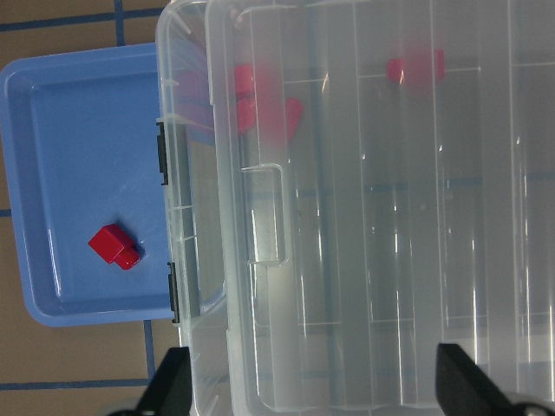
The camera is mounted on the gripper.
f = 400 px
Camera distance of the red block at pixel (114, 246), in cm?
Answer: It's 48.5 centimeters away.
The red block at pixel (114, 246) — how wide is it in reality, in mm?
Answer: Probably around 59 millimeters.
